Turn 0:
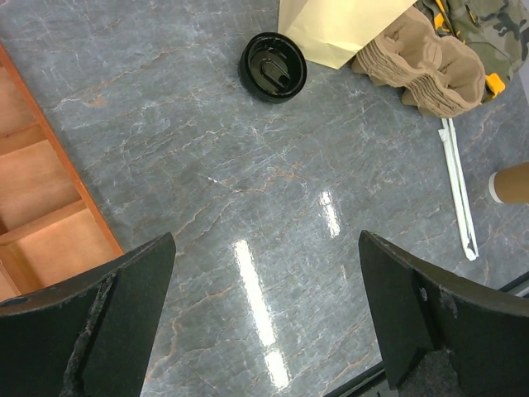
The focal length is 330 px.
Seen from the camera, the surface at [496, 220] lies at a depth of 61.8 cm.
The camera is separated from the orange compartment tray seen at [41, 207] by 33.1 cm.
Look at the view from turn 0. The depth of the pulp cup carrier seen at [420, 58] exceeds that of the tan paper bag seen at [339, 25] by 6.3 cm.
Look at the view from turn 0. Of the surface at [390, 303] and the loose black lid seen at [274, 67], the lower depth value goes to the surface at [390, 303].
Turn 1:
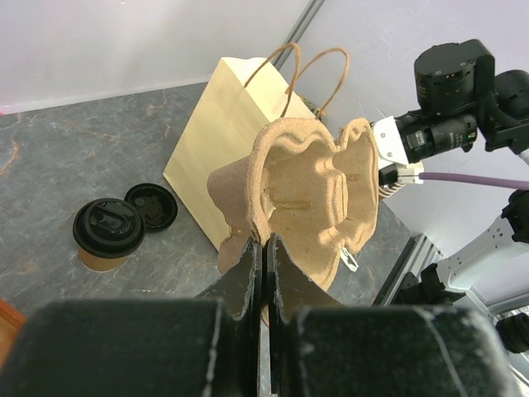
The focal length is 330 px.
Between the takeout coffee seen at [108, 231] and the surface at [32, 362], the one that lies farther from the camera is the takeout coffee seen at [108, 231].
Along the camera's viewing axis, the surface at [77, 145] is 57.8 cm out.
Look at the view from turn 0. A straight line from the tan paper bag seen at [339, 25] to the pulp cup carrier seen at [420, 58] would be 14.9 cm long.
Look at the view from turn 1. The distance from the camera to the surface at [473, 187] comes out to 89.2 cm.
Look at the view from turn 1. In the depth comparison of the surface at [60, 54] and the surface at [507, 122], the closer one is the surface at [507, 122].
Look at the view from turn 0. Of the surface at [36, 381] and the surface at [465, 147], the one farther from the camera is the surface at [465, 147].
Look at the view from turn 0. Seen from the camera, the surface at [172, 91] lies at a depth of 40.4 cm.
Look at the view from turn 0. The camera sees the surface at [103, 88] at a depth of 37.3 cm.
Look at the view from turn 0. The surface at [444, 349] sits 7.8 cm from the camera.
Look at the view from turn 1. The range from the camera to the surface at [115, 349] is 3.1 cm.
